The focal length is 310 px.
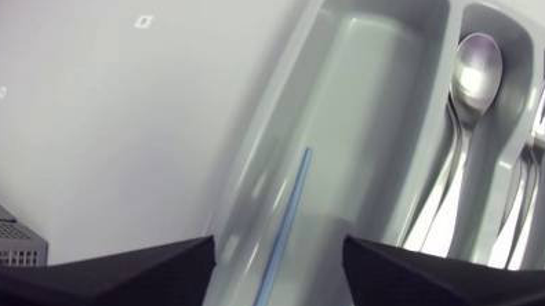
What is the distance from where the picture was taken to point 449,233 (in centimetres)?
17.3

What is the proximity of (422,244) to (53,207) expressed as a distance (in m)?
0.300

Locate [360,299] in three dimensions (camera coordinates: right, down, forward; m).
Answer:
(0.030, 0.050, 0.096)

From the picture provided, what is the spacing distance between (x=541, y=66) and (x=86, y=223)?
354 mm

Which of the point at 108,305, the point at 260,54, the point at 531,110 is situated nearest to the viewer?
the point at 108,305

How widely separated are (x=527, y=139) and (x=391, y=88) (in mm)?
111

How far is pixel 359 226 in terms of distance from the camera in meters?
0.187

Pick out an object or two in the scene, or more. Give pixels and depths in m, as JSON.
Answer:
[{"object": "spoon", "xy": [468, 82], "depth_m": 0.178}, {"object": "fork", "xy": [541, 131], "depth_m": 0.169}, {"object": "blue stick", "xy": [268, 273], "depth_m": 0.189}]

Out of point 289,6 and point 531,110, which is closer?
point 531,110

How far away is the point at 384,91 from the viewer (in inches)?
8.16

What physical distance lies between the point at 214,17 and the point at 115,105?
0.114m

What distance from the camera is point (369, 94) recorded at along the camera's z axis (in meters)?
0.209

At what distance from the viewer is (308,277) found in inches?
7.31

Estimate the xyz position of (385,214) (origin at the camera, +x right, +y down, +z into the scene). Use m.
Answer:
(0.059, 0.032, 0.153)

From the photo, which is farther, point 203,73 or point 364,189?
point 203,73

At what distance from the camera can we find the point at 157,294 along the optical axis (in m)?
0.067

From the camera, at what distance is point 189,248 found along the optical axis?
0.294 ft

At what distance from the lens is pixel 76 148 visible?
0.242m
